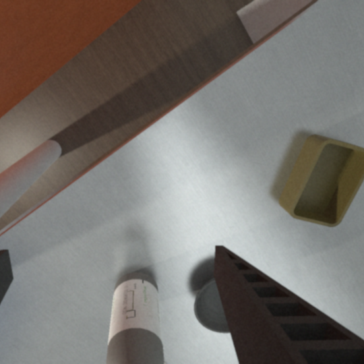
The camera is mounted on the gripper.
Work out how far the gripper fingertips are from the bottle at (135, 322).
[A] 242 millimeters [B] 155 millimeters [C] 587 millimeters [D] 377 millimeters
[A]
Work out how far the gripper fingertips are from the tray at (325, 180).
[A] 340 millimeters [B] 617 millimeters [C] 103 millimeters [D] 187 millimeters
[A]
